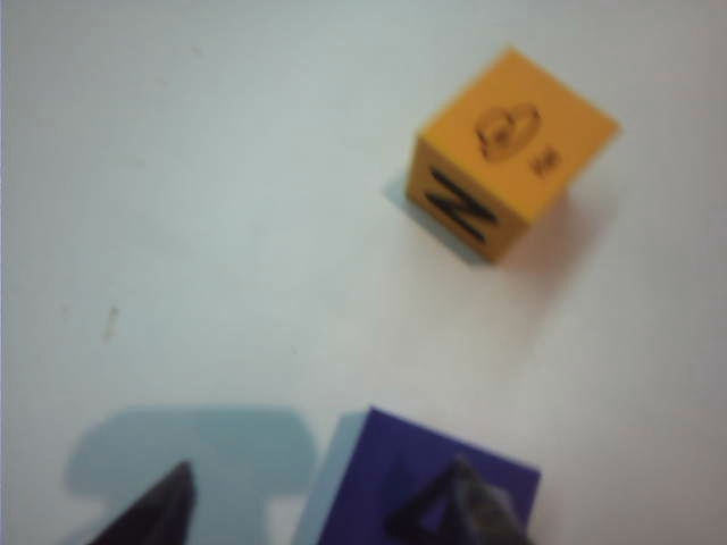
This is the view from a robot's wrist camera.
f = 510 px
**Determine the left-right offset of the yellow block at x=503, y=150 from the fingertips. Report lengths in cm. No need to be exact. Use signs: + is right.**
+5

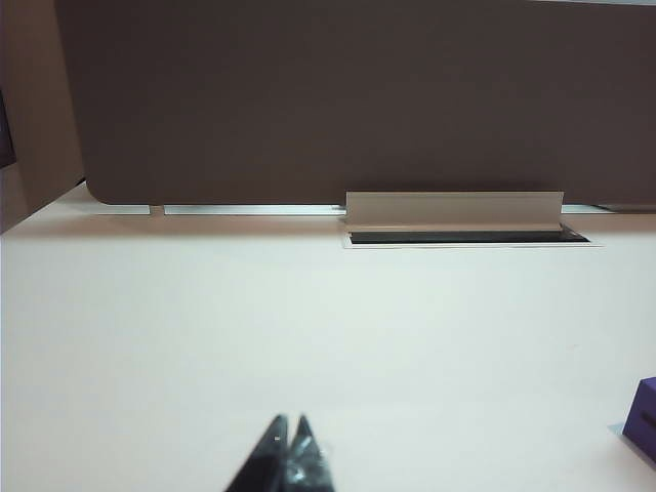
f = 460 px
**Determine the left-right offset of the purple block from the fingertips. Report lengths in cm. No need to be exact. Positive means right.**
+23

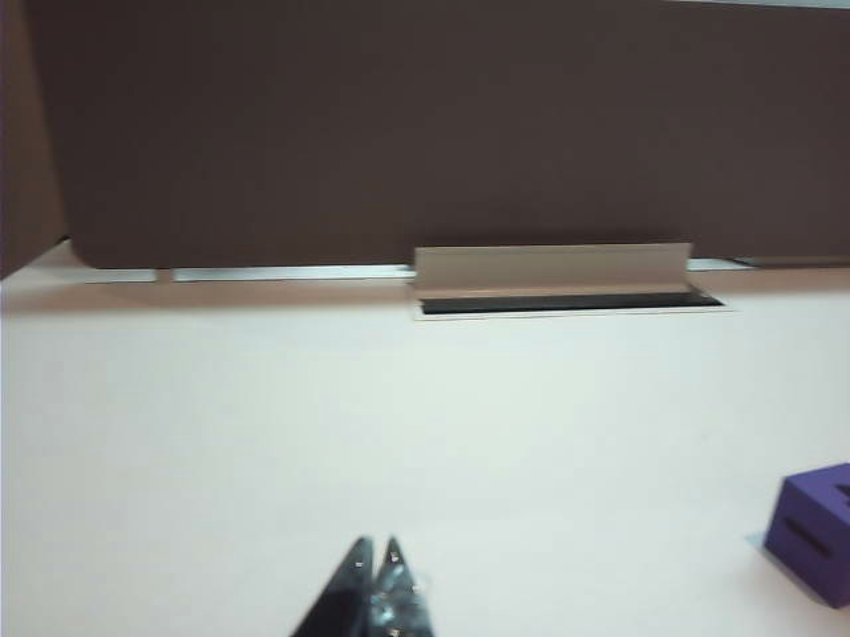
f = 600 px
**Determine the left-right offset of the purple block from the fingertips. Report lengths in cm. No need to be exact. Count right as positive.**
+21

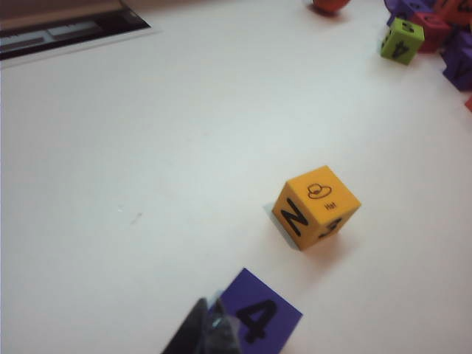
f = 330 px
**Determine the left-right offset of the yellow block from the fingertips. Report lengths in cm. No need to be exact. Use signs: + is right.**
+7

